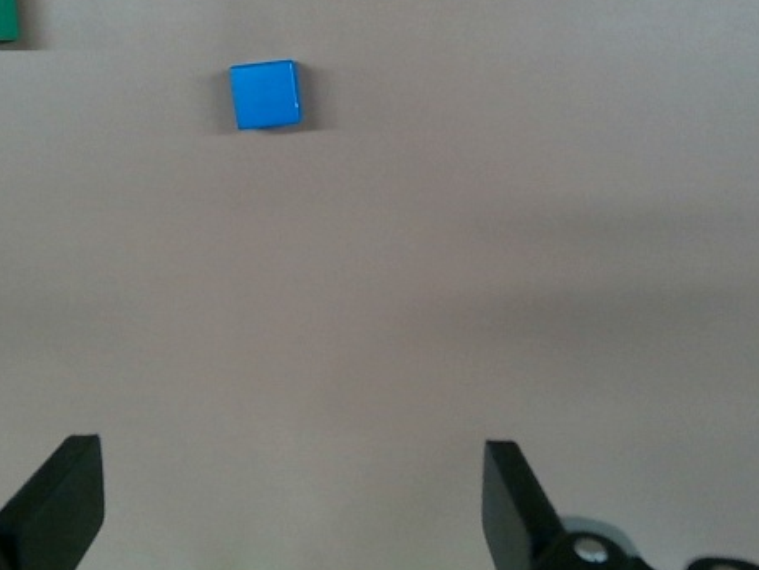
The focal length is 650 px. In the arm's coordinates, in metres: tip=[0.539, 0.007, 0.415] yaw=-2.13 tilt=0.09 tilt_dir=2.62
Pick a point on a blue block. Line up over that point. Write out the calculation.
Blue block: pixel (267, 93)
Spot straight below the gripper: (324, 191)
Offset right in the picture ≈ -0.043 m
Offset up in the picture ≈ 0.085 m
Picture right, in the arm's axes = (cos(yaw), sin(yaw)) = (cos(-2.13), sin(-2.13)) = (-0.531, -0.848)
Picture up, in the arm's axes = (-sin(yaw), cos(yaw)) = (0.848, -0.531)
Move = offset right · picture right + offset up · picture up = -0.043 · (-0.531, -0.848) + 0.085 · (0.848, -0.531) = (0.095, -0.009) m
Target = tip + move = (0.539, 0.007) + (0.095, -0.009) = (0.634, -0.002) m
Distance to move = √(0.095² + (-0.009)²) = 0.095 m
Lined up already (within 0.02 m)? 0.095 ≥ 0.02, so no
